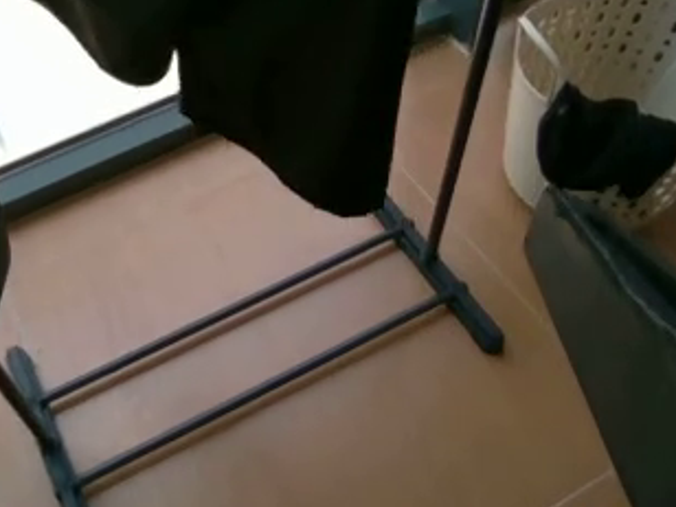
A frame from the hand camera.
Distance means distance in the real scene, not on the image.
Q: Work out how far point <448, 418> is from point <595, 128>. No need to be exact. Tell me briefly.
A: Estimated: 0.5 m.
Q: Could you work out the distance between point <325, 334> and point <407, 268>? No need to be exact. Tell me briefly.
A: Somewhere around 0.2 m.
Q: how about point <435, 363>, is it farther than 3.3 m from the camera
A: No
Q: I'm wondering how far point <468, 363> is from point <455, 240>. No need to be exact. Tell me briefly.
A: About 0.3 m apart.
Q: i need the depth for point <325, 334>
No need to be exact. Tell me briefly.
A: Looks like 1.3 m.
